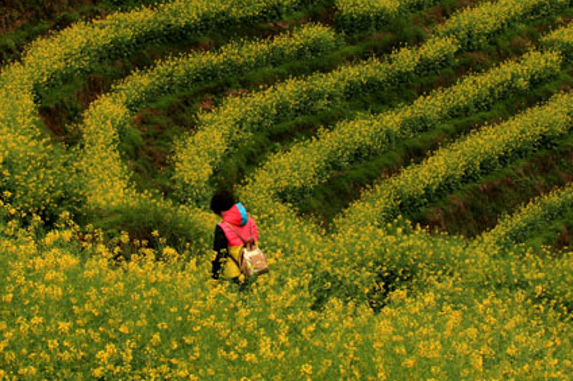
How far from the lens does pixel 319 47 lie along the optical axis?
127 feet

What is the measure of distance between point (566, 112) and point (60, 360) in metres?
28.6

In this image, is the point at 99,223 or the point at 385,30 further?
the point at 385,30

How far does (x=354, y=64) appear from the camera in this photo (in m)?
39.0

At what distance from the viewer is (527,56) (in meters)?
41.6

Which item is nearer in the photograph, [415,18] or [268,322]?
[268,322]

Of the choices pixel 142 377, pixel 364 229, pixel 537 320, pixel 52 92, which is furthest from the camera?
pixel 52 92

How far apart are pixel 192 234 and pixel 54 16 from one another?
14.6 metres

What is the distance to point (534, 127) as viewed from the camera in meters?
38.0

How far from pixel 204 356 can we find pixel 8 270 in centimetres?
326

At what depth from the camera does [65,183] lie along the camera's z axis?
81.1 feet

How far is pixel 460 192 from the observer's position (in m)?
35.5

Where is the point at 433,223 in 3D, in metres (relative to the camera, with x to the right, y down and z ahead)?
(4.49, 1.01, 34.21)

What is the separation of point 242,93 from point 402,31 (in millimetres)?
7852

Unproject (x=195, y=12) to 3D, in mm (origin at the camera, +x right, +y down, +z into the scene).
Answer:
(-3005, -5855, 36768)

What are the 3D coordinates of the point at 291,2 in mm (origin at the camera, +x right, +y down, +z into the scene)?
(166, -6646, 39258)

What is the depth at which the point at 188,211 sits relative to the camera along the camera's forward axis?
2647 centimetres

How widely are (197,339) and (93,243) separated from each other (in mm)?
8557

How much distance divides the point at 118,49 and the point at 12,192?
12528mm

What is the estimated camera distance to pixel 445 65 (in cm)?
4026

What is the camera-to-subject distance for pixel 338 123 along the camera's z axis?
35946mm

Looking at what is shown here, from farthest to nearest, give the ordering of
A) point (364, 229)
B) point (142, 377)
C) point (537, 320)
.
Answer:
1. point (364, 229)
2. point (537, 320)
3. point (142, 377)

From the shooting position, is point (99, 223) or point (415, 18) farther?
point (415, 18)
